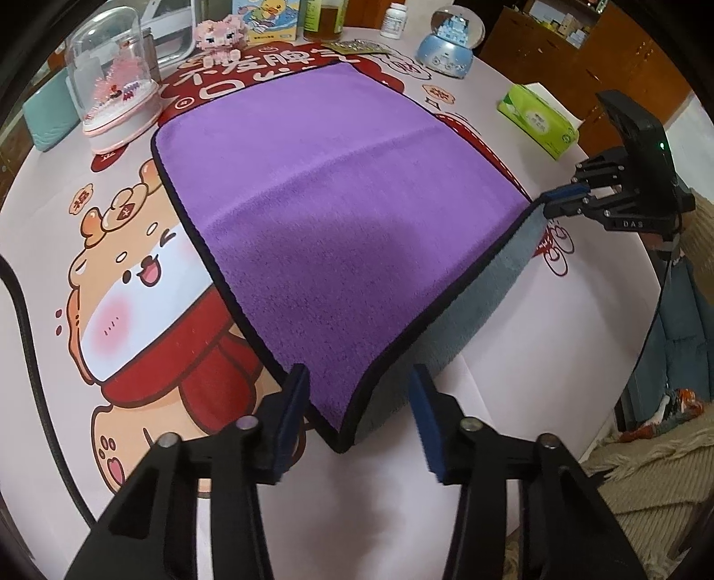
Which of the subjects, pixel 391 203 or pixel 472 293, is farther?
pixel 391 203

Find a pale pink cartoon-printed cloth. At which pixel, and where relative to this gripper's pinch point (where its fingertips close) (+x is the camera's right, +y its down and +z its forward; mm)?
(513, 366), offset (116, 12, 42)

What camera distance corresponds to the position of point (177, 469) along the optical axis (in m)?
0.05

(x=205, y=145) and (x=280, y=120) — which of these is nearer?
(x=205, y=145)

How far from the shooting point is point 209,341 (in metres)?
0.14

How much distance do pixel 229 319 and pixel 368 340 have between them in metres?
0.08

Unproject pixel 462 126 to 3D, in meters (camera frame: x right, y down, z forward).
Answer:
(0.136, -0.221, 0.275)

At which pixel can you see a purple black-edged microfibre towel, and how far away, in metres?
(339, 214), 0.183 metres

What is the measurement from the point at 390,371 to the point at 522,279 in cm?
15.6

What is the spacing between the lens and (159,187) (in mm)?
170

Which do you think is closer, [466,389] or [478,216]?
[466,389]

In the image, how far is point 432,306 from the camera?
0.470 ft

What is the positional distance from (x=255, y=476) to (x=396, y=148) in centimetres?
25.7

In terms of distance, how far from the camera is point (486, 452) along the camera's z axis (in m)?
0.06

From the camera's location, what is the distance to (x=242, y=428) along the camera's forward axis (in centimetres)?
6.8

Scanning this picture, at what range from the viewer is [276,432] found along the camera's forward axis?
7.1cm

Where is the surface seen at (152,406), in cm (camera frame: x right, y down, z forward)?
(-12.0, 6.1, 12.1)

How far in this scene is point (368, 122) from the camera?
0.23 m

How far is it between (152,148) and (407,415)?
12.16 inches
